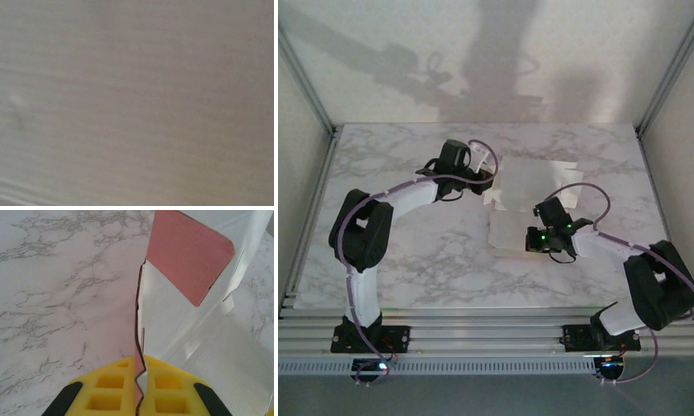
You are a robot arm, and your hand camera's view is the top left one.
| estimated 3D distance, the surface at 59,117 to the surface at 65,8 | 4.4 cm |
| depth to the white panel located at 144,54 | 11.5 cm |
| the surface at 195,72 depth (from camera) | 10.8 cm |
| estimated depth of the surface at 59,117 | 13.1 cm |
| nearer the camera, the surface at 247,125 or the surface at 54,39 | The surface at 247,125 |
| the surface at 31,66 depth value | 13.4 cm |
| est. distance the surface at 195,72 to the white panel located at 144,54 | 2.0 cm |
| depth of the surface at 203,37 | 10.6 cm |
